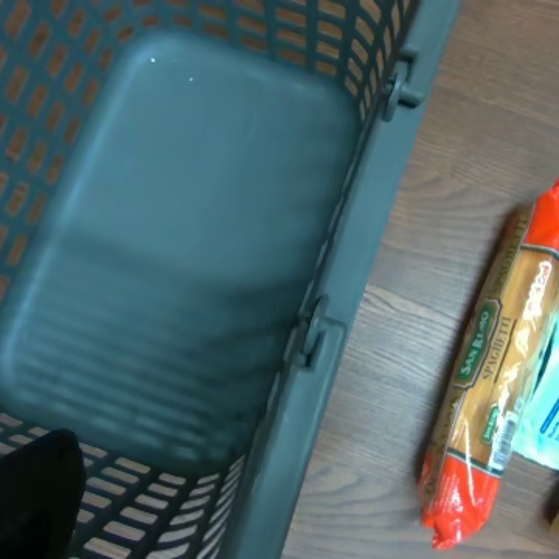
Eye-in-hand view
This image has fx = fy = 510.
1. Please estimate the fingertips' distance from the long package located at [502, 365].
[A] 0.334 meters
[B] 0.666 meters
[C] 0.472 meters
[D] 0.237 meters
A
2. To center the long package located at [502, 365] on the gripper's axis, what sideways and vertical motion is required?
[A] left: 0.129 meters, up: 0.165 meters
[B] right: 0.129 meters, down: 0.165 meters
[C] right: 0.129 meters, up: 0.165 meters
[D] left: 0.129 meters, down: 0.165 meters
B
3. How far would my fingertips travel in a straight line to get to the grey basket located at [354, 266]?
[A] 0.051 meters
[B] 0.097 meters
B
